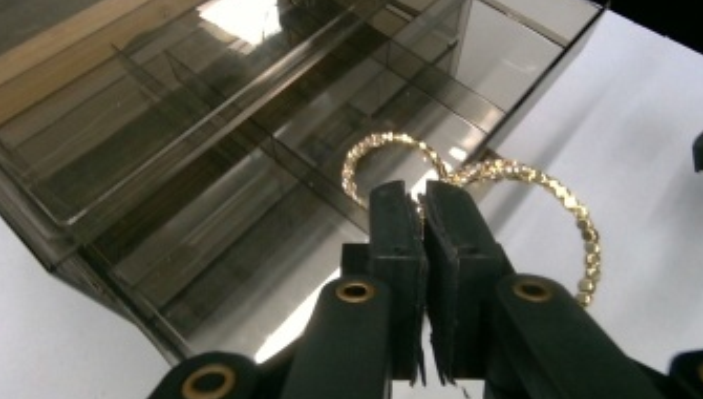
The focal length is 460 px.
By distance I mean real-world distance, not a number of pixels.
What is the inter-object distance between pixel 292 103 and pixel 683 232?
0.754 ft

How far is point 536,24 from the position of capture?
0.761ft

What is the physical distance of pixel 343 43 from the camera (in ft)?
0.604

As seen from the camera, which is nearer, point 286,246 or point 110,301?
point 110,301

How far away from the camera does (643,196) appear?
26.2 centimetres

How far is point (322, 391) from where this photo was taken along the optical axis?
0.174 feet

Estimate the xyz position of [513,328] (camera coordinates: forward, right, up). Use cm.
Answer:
(6.4, 2.3, -1.8)

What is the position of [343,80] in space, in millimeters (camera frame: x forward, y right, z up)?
(199, -4, 52)

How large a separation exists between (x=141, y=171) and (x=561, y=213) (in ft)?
0.716

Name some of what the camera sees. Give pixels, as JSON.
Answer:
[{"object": "beaded gold bracelets", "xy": [565, 198]}, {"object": "smoky clear compartment box", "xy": [238, 99]}]

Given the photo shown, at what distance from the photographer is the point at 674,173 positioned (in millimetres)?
269

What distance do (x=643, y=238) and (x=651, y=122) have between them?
0.293 ft

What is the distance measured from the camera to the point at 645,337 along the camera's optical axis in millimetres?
222

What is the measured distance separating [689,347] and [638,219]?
7.1 centimetres

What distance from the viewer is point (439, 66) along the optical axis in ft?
0.919

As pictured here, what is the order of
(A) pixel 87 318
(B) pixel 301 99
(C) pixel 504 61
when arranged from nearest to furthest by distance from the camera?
(B) pixel 301 99 → (A) pixel 87 318 → (C) pixel 504 61

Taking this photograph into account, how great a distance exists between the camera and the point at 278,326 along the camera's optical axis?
8.94 inches

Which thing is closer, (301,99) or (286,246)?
(301,99)
